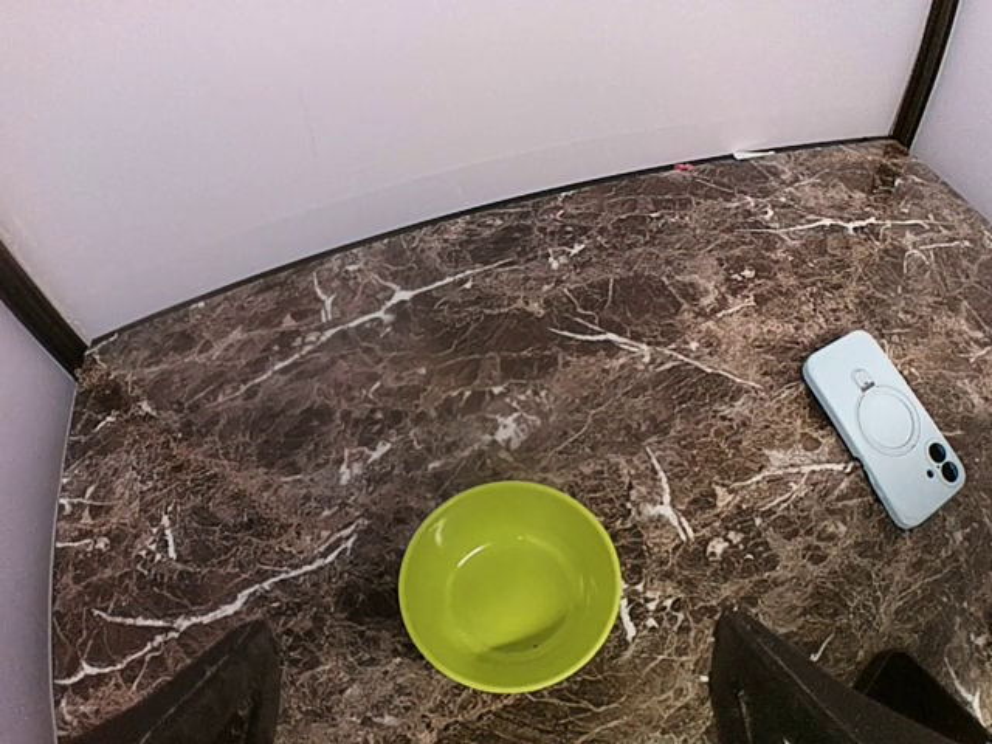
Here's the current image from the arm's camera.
The side-to-side move that centers the gripper on the phone located at 915,471 is 30 cm right.
The gripper's remaining advance to be level with the phone located at 915,471 is 17 cm.
The Euclidean distance from the gripper fingertips to the green bowl located at 512,585 is 21 cm.
